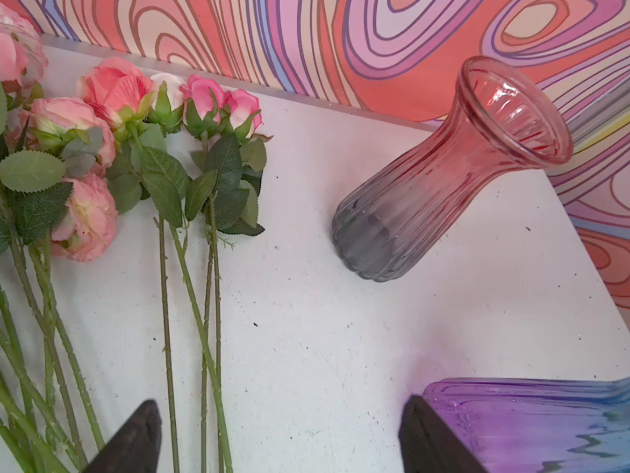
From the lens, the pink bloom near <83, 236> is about 28.9 cm away.
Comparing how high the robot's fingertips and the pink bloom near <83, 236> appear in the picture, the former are lower.
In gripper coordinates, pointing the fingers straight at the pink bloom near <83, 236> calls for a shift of 15.4 cm to the left and 5.6 cm down.
